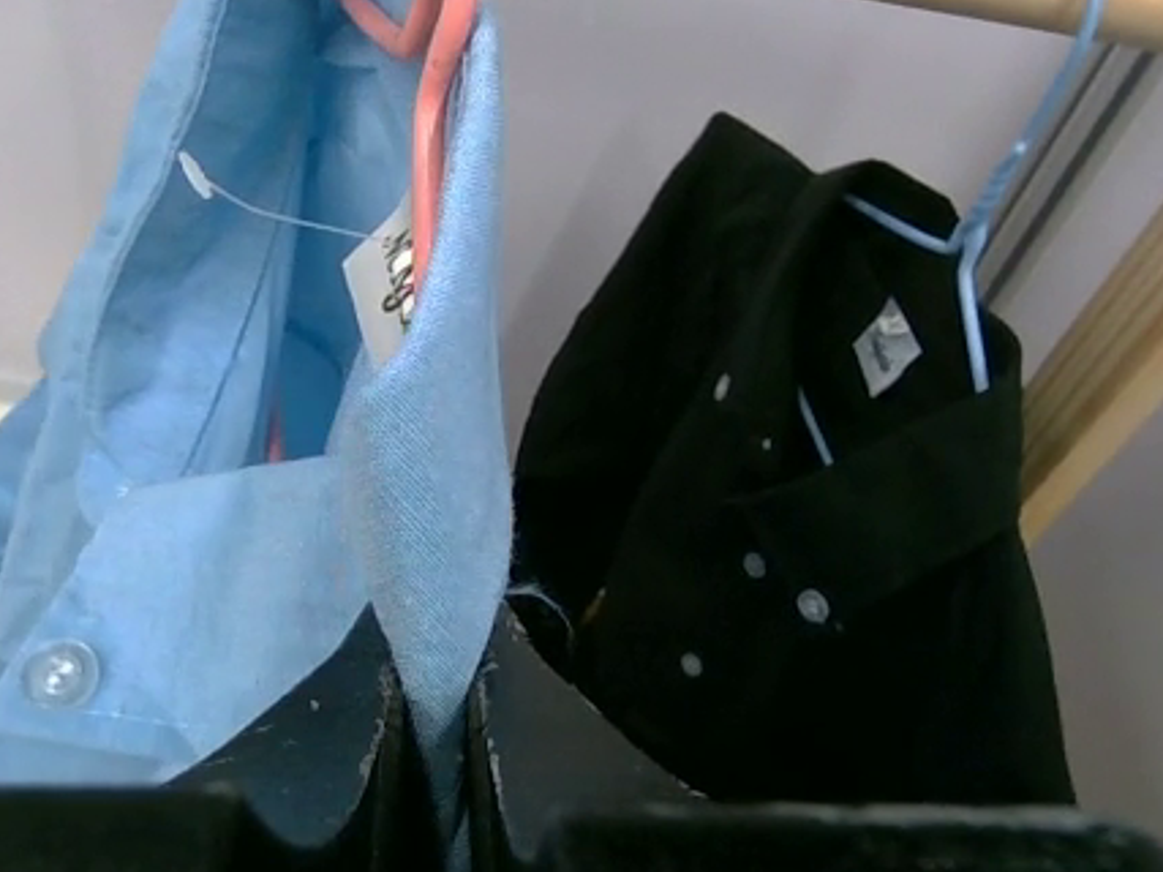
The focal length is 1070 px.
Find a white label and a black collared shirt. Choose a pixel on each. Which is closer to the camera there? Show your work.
White label: at (886, 347), depth ~ 39.3 cm
Black collared shirt: at (742, 633), depth ~ 49.5 cm
Depths: 39.3 < 49.5
Closer to the camera: white label
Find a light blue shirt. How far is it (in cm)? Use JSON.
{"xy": [123, 584], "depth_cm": 17.1}
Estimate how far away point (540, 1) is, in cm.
61.9
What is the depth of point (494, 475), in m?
0.111
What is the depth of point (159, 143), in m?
0.174
